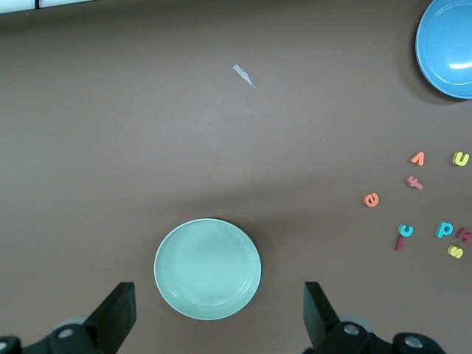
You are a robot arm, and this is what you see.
Along the gripper's pointing direction, the green plate seen at (208, 268) lies ahead of the fingertips by 37.4 centimeters.
Laterally, the green plate seen at (208, 268) lies away from the gripper tips by 4.8 centimeters to the left.
